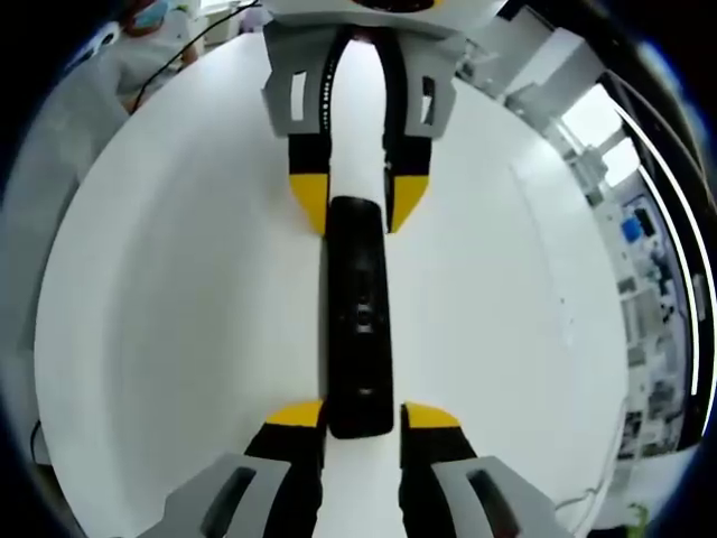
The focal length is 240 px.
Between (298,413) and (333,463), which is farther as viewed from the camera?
(333,463)

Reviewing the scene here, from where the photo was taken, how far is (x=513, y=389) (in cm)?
16.2

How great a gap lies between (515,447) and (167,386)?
0.902 feet

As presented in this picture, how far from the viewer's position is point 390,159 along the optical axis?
11.2 cm

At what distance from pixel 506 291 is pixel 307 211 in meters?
0.18

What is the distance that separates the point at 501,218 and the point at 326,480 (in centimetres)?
29.1

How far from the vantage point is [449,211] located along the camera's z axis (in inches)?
7.83

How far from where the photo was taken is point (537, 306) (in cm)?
20.4

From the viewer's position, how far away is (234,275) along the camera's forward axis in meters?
0.13

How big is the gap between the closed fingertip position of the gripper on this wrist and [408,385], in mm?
22

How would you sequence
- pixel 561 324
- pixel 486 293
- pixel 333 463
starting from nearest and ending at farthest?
pixel 333 463
pixel 486 293
pixel 561 324

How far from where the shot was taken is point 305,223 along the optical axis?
0.15 meters

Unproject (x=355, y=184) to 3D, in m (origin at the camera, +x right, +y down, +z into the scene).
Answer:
(-0.004, -0.082, 0.175)

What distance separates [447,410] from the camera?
140 millimetres

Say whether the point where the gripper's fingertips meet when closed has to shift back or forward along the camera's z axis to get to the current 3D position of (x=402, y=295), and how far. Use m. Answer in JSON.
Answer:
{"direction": "forward", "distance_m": 0.029}

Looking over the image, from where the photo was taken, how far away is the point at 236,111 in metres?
0.17

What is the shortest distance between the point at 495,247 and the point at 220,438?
0.27 meters

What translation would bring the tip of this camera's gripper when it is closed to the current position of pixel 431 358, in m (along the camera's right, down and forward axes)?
(0.036, -0.008, 0.021)

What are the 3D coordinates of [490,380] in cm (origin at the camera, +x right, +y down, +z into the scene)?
(10.2, 7.4, 15.7)

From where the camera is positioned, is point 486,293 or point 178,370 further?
point 486,293

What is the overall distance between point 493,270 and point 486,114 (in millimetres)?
448

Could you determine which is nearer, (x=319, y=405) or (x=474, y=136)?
(x=319, y=405)

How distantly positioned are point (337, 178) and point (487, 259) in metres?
0.15

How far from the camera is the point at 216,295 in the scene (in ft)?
0.40

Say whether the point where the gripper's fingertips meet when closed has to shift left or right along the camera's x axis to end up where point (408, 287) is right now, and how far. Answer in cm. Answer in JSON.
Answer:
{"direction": "right", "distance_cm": 2.1}

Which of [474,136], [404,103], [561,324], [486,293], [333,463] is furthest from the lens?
[474,136]

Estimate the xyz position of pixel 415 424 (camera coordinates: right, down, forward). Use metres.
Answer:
(0.021, 0.053, 0.079)
